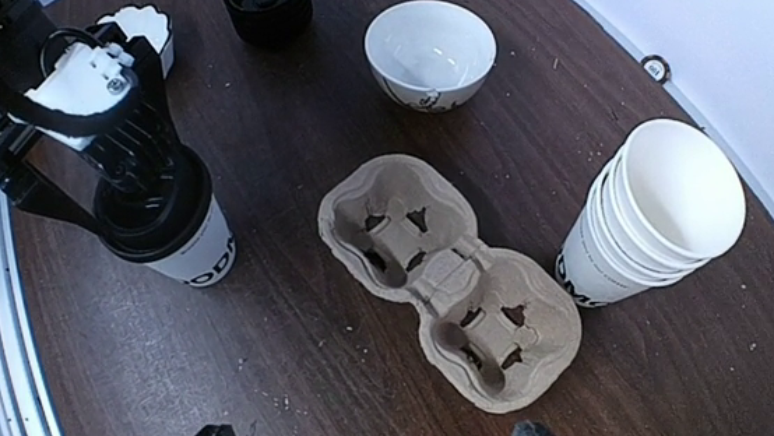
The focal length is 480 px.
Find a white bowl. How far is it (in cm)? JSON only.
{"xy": [431, 49], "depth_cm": 44.8}
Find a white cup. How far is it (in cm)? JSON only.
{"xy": [679, 189], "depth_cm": 24.3}
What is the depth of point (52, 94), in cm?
19.0
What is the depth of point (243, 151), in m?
0.437
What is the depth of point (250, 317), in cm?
36.7
